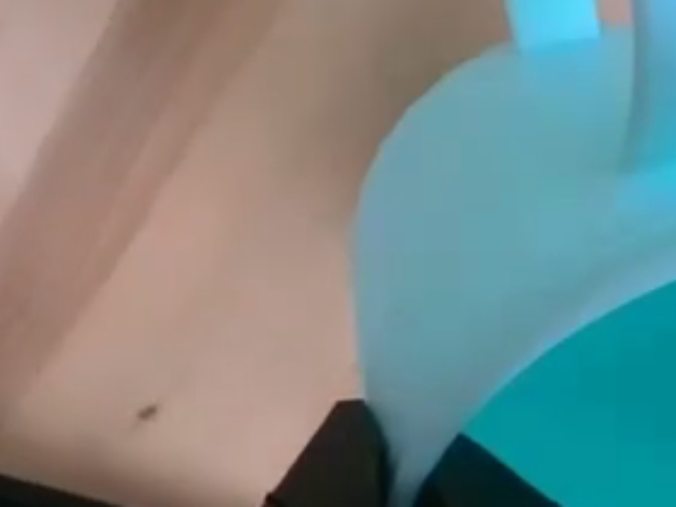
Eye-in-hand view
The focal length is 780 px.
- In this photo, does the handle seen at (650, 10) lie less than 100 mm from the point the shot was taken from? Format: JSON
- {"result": true}
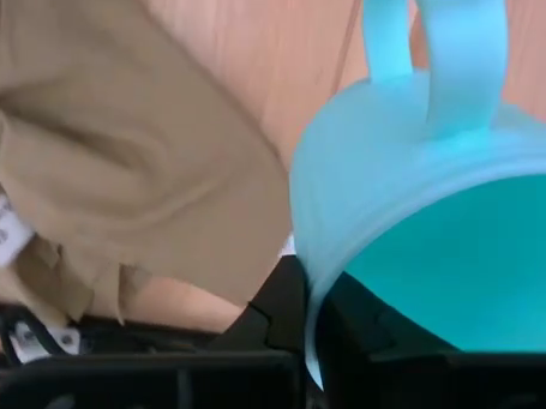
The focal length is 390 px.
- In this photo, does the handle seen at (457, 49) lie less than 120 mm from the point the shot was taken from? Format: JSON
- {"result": true}
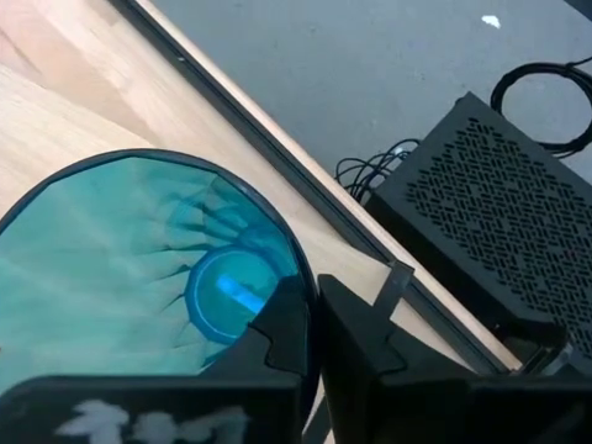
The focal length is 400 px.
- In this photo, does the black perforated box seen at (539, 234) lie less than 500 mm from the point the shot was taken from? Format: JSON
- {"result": false}
